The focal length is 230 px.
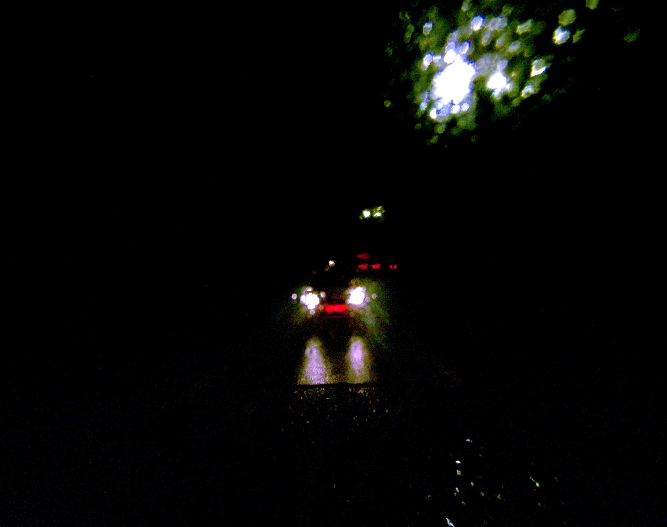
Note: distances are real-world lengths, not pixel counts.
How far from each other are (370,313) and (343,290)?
2.40 m

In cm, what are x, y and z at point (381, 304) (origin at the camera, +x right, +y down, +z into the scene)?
(185, 153, 928)

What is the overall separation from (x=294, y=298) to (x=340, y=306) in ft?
22.1

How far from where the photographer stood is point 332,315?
19.1 feet

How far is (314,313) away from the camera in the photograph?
5.90 m

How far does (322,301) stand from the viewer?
237 inches

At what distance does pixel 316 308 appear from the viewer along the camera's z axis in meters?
6.12

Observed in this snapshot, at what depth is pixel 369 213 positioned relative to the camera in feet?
133

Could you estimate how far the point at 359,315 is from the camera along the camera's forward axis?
606cm

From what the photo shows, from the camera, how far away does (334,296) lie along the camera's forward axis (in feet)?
19.5

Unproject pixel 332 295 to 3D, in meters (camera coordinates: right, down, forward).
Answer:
(-0.06, 0.75, 6.00)

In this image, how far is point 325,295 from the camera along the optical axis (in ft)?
20.8

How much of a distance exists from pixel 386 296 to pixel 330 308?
245 inches

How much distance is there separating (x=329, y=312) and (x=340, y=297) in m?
0.48

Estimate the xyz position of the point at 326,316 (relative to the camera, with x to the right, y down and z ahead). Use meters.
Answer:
(-0.22, 1.25, 5.82)

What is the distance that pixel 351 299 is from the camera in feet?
20.3
